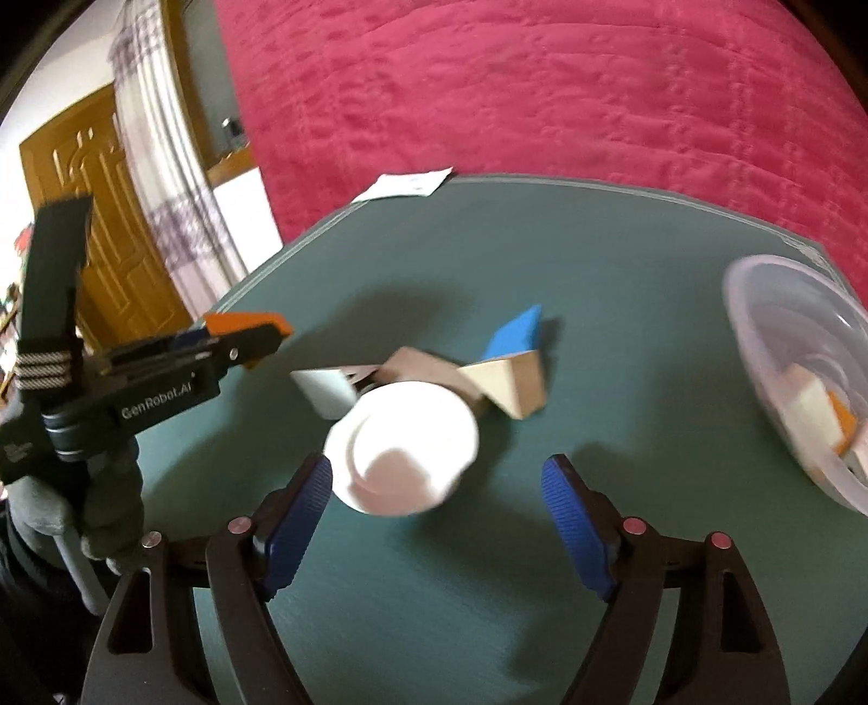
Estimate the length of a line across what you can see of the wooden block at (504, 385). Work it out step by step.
True size ≈ 2.7 cm
Edge pixels: (498, 358), (511, 417)
Size in pixels = √((511 - 498)² + (417 - 358)²) = 60 px
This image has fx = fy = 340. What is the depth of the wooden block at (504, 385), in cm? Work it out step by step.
Distance = focal length · true size / size in pixels = 340 · 2.7 / 60 = 15.3 cm
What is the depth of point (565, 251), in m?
0.26
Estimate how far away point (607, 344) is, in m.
0.18
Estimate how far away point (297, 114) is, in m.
0.52
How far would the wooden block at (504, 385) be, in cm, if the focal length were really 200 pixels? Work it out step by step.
Distance = focal length · true size / size in pixels = 200 · 2.7 / 60 = 9.0 cm
